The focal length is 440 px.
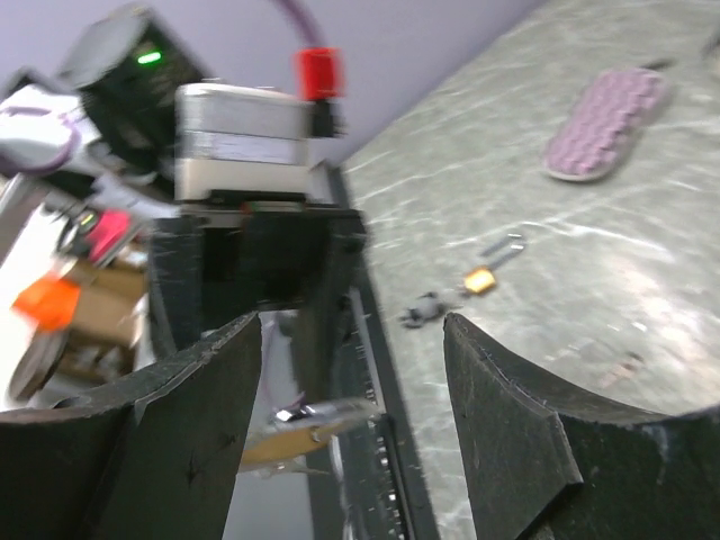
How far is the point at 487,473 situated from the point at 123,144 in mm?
248

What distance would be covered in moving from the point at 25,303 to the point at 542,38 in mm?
2389

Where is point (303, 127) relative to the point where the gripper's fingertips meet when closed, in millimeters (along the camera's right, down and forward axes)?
(-19, -71, 15)

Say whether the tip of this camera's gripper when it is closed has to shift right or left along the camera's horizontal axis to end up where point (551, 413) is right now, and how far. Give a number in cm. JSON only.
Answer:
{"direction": "right", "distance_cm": 3.4}

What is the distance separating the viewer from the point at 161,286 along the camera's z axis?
0.19 metres

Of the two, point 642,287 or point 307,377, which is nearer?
point 307,377

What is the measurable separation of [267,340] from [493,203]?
411mm

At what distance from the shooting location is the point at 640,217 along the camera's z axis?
0.44 meters

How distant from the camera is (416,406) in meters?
0.51

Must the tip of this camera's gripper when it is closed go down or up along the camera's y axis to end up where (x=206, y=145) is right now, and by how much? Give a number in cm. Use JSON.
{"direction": "up", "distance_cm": 6.0}

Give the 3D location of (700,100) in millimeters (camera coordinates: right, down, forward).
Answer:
(347, -174, 457)

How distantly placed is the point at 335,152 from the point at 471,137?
29.5 centimetres

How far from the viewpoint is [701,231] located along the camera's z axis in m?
0.40

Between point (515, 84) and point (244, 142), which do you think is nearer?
point (244, 142)

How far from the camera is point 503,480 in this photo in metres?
0.09

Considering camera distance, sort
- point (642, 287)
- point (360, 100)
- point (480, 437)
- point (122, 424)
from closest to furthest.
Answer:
point (122, 424)
point (480, 437)
point (642, 287)
point (360, 100)

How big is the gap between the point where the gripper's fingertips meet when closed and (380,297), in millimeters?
467

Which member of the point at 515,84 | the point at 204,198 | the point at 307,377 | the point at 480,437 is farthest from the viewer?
the point at 515,84

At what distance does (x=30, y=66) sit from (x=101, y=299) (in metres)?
1.90

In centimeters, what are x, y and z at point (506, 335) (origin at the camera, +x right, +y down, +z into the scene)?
(14.9, 7.3, 47.5)

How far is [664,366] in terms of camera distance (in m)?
0.38

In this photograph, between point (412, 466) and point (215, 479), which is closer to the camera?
point (215, 479)

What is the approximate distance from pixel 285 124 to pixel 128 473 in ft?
0.41

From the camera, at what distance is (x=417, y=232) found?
626 millimetres

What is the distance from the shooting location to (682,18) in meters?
0.51

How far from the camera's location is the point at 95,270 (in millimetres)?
2330

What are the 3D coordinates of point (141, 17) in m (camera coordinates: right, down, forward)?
(-0.108, -0.119, 0.209)
